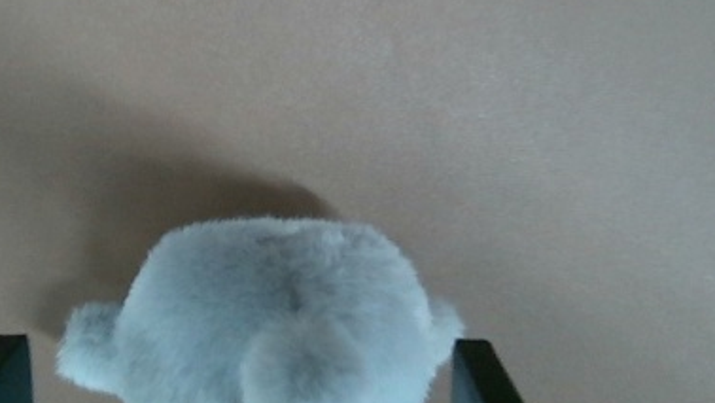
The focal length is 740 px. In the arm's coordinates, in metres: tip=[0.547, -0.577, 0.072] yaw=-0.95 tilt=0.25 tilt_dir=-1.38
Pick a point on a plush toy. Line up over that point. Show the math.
Plush toy: pixel (271, 350)
Where the gripper would land: (241, 381)
Offset right in the picture ≈ 0.004 m
Offset up in the picture ≈ 0.013 m
Picture right, in the arm's axes = (cos(yaw), sin(yaw)) = (cos(-0.95), sin(-0.95)) = (0.582, -0.813)
Picture up, in the arm's axes = (-sin(yaw), cos(yaw)) = (0.813, 0.582)
Move = offset right · picture right + offset up · picture up = 0.004 · (0.582, -0.813) + 0.013 · (0.813, 0.582) = (0.013, 0.004) m
Goal = tip + move = (0.547, -0.577) + (0.013, 0.004) = (0.560, -0.573) m
Length of the move = √(0.013² + 0.004²) = 0.014 m
Lined up before the move (within 0.02 m)? 0.014 < 0.02, so yes
